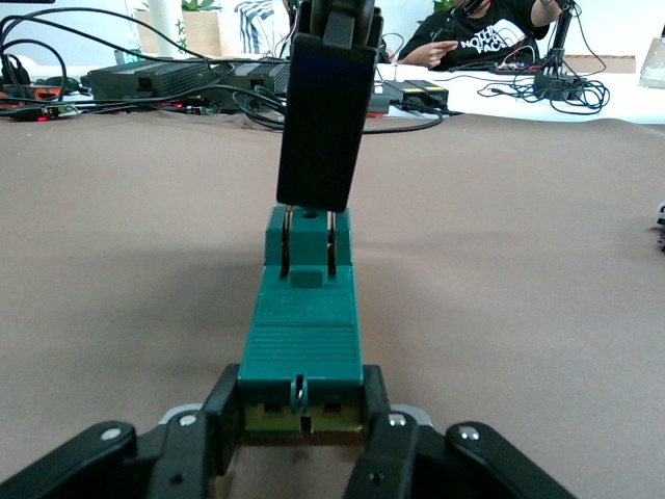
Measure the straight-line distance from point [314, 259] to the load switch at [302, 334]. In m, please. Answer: around 0.045 meters
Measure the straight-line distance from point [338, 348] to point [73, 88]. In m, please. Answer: around 0.881 meters
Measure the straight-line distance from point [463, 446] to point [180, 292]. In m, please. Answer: around 0.177 meters
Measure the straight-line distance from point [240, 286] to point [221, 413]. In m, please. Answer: around 0.114 meters
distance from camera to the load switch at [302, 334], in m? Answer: around 0.155 meters
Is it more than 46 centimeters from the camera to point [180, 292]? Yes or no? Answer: no
